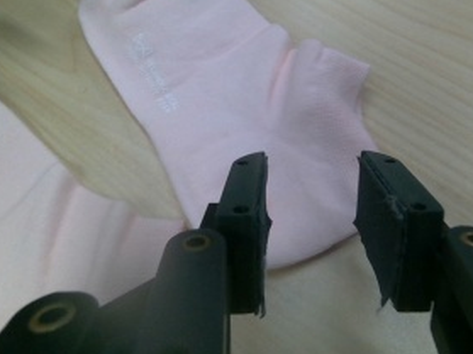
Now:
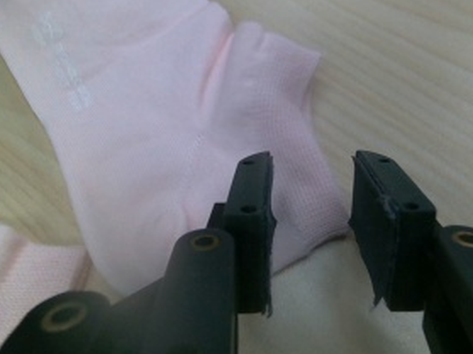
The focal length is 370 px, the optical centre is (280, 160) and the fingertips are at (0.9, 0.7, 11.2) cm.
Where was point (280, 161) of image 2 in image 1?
[339, 153]
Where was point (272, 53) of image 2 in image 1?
[330, 64]
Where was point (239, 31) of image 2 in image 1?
[302, 47]
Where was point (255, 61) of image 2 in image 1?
[315, 72]
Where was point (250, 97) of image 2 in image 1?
[313, 100]
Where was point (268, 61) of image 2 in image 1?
[327, 71]
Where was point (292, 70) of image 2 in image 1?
[347, 78]
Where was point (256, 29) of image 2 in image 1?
[316, 45]
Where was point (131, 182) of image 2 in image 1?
[217, 169]
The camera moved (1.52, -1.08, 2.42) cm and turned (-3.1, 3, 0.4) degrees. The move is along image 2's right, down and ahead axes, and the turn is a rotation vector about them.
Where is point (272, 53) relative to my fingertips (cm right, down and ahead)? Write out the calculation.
Same point in image 1: (330, 64)
Lens distortion: small
Without the rotation = (330, 64) rotated by (3.1, -3, -0.4) degrees = (310, 43)
Shift in x = 310 - 272 = 38 px
Pixels from centre = 310 - 280 = 30 px
Depth = (focal length * move right - pixels from centre * move ahead) / shift = (370 * 1.52 - 30 * 2.42) / 38 = (562.4 - 72.6) / 38 = 489.8 / 38 = 12.9 cm
Right of the camera = (x - centre x) * depth / focal length = (272 - 280) * 12.9 / 370 = -0.3 cm
Down from the camera = (y - centre y) * depth / focal length = (53 - 160) * 12.9 / 370 = -3.7 cm
Offset = (right, down, depth) - fingertips = (-0.3, -3.7, 12.9) - (0.9, 0.7, 11.2) = (-1.2, -4.4, 1.7) cm
Between the fingers? no
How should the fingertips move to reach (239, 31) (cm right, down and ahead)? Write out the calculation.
Same point in image 1: (302, 47)
Lens distortion: small
Without the rotation = (302, 47) rotated by (3.1, -3, -0.4) degrees = (282, 25)
Shift in x = 282 - 239 = 43 px
Pixels from centre = 282 - 280 = 2 px
Depth = (focal length * move right - pixels from centre * move ahead) / shift = (370 * 1.52 - 2 * 2.42) / 43 = (562.4 - 4.84) / 43 = 557.56 / 43 = 13.0 cm
Right of the camera = (x - centre x) * depth / focal length = (239 - 280) * 13.0 / 370 = -1.4 cm
Down from the camera = (y - centre y) * depth / focal length = (31 - 160) * 13.0 / 370 = -4.5 cm
Offset = (right, down, depth) - fingertips = (-1.4, -4.5, 13.0) - (0.9, 0.7, 11.2) = (-2.3, -5.2, 1.8) cm
Between the fingers? no
